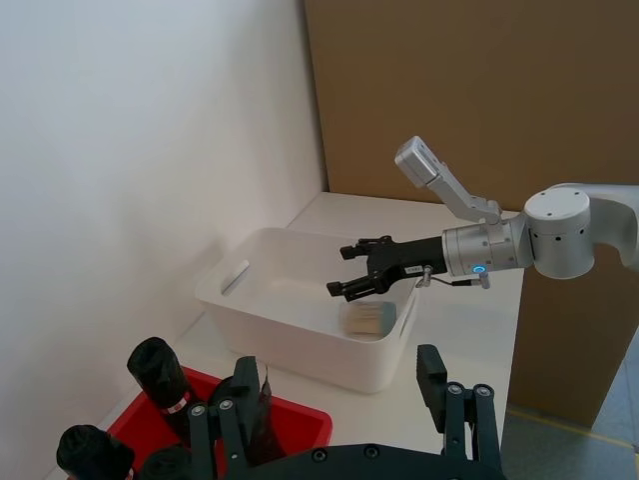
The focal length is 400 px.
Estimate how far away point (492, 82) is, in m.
0.716
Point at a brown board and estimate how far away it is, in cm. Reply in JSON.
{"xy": [517, 90], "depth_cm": 70.5}
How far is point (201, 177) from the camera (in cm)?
65.1
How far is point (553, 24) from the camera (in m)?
0.632
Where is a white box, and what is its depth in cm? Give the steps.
Pixel: (272, 307)
Opposite edges: (286, 368), (326, 236)
Apparent size = √((326 − 286)² + (368 − 236)²) = 138 px
True size ≈ 21.5 cm
Depth = focal length × true size / apparent size = 400 × 21.5 / 138 = 62.3 cm
